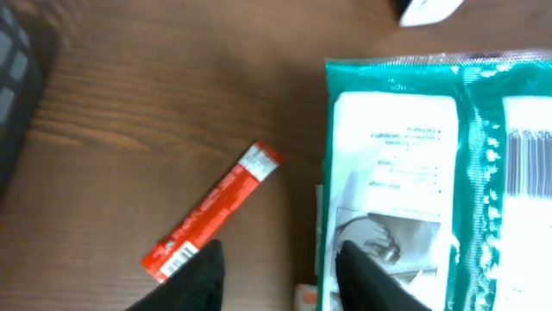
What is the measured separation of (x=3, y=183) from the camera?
233 mm

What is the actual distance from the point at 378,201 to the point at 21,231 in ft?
0.926

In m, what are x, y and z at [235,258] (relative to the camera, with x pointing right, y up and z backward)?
(-0.039, -0.096, -0.261)

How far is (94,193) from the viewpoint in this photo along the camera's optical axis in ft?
0.819

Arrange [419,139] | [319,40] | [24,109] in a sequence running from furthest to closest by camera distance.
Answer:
[319,40] > [24,109] > [419,139]

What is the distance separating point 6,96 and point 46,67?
0.073 metres

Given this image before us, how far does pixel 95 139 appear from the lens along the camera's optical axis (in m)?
0.261

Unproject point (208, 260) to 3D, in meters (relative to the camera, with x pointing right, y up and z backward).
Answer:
(-0.021, -0.031, -0.082)

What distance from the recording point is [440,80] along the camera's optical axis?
6.70 inches

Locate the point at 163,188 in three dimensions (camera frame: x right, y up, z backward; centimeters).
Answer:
(-10.8, -3.1, -26.3)

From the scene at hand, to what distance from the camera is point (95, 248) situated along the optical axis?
0.239 metres

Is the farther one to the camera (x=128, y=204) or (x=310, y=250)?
(x=310, y=250)

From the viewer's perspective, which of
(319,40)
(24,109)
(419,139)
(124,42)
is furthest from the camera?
(319,40)

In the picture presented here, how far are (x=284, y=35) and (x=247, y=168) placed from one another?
170 millimetres

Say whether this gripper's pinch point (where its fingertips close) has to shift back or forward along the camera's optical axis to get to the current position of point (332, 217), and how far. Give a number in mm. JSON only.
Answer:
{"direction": "forward", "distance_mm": 70}

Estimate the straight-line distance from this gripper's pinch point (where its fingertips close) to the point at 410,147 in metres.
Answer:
0.110

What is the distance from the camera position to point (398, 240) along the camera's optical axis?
156 mm

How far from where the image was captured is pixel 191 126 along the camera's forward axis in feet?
0.930

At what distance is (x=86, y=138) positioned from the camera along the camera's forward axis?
0.260 meters

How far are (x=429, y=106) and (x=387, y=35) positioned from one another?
24.8 cm

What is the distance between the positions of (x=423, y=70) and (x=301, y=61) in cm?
17.9

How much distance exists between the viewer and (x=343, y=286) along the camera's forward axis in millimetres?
85

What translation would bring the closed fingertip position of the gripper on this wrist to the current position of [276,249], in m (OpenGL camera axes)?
(0.000, -0.057, -0.175)

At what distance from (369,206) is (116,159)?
22.8 cm

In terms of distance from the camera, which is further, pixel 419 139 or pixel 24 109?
pixel 24 109

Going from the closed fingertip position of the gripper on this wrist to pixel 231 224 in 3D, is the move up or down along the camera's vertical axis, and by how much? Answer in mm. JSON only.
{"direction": "down", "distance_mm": 32}
